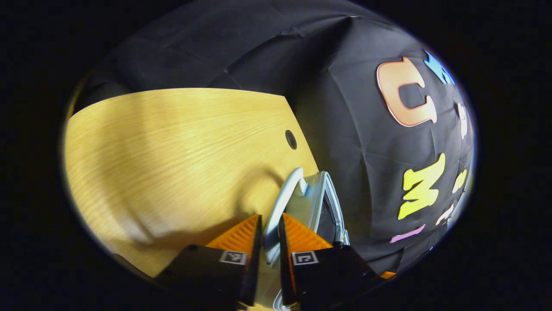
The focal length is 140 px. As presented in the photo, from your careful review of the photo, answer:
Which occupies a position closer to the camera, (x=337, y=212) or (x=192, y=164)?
(x=192, y=164)

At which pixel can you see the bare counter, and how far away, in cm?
(172, 142), 8.2 cm

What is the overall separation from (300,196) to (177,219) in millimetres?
141

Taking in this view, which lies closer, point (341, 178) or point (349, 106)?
point (349, 106)

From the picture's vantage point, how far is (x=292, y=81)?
362mm

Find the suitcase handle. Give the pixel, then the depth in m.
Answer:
(280, 203), 0.118 m

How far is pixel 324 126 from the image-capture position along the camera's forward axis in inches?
15.24

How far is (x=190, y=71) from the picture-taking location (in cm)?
28.3

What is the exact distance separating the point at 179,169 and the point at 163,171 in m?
0.013

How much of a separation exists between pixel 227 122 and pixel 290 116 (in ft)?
0.862

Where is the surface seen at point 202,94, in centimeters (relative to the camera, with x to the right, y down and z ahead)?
(-7.8, -7.7, 11.9)

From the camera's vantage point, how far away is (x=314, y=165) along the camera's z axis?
40.8 cm

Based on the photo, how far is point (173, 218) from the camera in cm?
6.5

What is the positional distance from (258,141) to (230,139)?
0.178ft

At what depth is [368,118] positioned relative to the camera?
0.322m

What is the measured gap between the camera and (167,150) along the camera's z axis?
77 millimetres

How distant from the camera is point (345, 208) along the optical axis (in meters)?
0.483

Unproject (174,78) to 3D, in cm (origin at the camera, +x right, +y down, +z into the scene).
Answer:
(-33.0, -29.4, 28.1)

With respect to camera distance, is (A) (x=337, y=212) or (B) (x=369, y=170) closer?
(A) (x=337, y=212)
